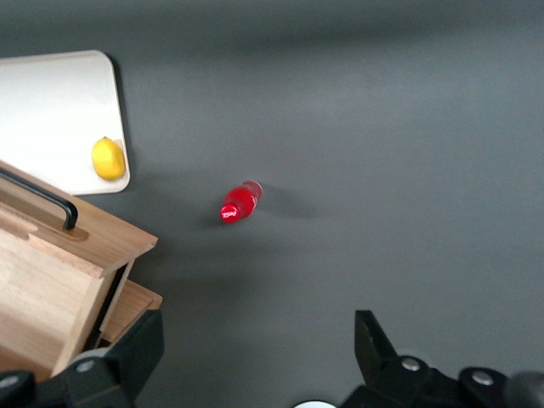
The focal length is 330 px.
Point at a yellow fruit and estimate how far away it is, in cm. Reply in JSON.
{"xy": [108, 157], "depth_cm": 61.0}
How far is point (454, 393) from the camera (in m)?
0.093
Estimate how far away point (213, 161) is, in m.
0.647
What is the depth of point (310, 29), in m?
0.592
